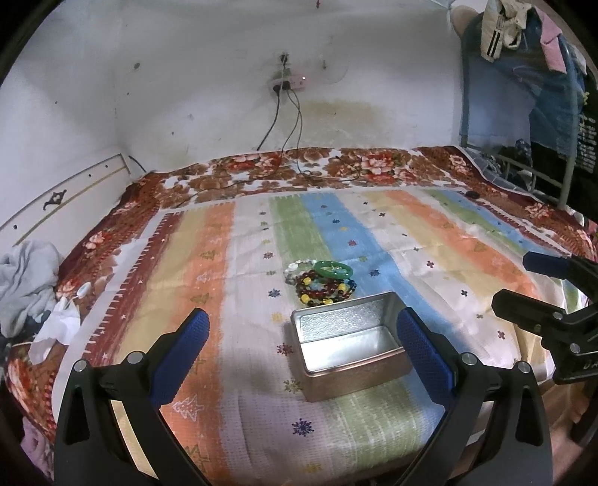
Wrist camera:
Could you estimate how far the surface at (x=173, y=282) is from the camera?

Estimated at 41 cm.

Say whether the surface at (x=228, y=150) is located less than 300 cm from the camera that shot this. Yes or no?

yes

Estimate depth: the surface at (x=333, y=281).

Close to 40 cm.

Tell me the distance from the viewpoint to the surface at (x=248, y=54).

82 cm.

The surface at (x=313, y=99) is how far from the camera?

Roughly 101 cm from the viewpoint.

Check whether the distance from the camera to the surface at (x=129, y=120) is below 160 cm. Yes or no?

yes

